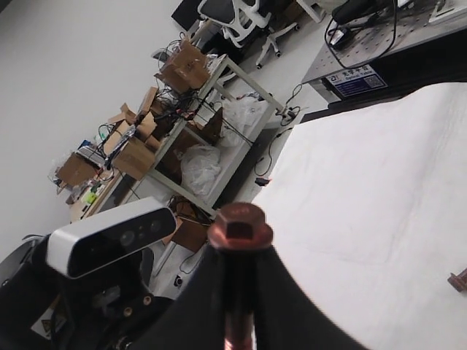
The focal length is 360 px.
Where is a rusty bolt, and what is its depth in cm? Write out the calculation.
Pixel: (238, 229)
Opposite edges: (240, 203), (240, 250)
Apparent size = 250 − 203 = 47 px
Real size ≈ 1.5 cm
Depth = focal length × real size ÷ apparent size = 360 × 1.5 ÷ 47 = 11.5 cm
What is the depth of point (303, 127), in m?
0.84
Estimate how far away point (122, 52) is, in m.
4.08
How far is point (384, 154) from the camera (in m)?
0.57
